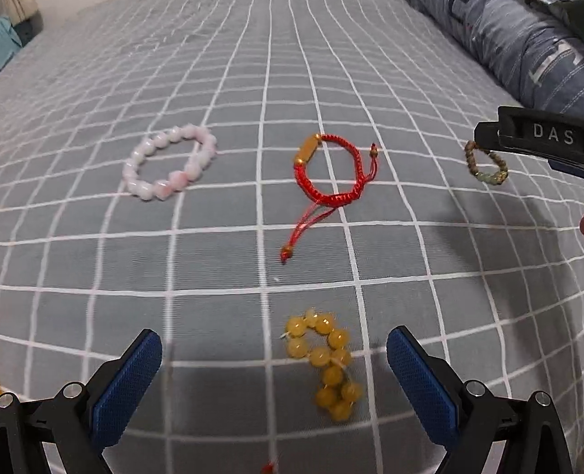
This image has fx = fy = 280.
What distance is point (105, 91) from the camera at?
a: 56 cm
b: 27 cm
b
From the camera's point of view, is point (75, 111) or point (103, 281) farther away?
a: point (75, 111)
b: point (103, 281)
a
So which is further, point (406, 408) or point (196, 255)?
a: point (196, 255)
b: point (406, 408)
a
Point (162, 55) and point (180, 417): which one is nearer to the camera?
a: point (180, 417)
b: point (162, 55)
a
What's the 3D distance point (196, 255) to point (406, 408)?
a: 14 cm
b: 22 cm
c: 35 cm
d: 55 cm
a
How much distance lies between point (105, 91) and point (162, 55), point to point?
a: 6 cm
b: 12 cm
b
